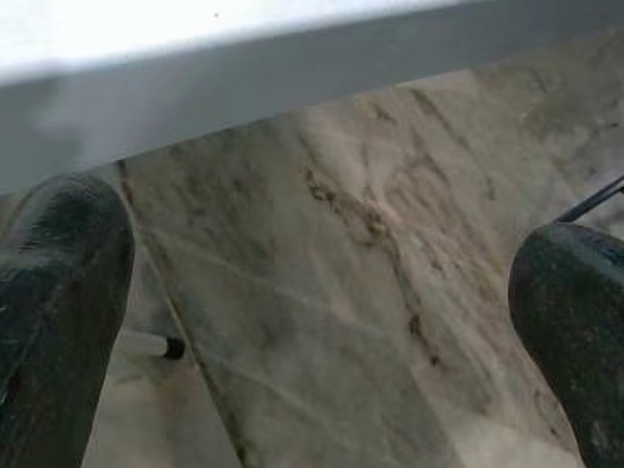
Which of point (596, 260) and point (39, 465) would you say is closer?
point (39, 465)

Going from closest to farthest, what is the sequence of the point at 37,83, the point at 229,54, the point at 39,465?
1. the point at 39,465
2. the point at 37,83
3. the point at 229,54

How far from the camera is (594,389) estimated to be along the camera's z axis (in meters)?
0.08

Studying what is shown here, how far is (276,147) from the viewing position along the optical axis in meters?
1.11

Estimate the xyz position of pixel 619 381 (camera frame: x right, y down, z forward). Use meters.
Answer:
(0.034, 0.016, 0.079)

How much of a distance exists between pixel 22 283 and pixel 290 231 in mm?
968

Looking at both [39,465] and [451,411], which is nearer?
[39,465]

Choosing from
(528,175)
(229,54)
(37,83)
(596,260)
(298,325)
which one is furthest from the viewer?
(528,175)

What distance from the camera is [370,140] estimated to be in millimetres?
1220

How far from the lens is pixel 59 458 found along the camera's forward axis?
0.07 metres

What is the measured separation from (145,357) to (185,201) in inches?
9.52

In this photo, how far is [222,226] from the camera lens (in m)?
0.99

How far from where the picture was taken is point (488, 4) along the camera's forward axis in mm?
233

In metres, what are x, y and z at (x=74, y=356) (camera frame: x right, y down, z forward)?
(-0.027, 0.014, 0.075)

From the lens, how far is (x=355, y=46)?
204 millimetres

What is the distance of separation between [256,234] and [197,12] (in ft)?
2.76

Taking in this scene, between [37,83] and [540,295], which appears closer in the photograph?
[540,295]

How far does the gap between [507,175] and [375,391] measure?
57.7 cm

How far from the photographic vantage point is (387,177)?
3.911 feet

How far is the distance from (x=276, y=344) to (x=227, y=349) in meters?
0.07

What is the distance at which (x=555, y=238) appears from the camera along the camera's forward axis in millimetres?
96

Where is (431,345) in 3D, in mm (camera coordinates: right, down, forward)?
(178, 169, 1050)
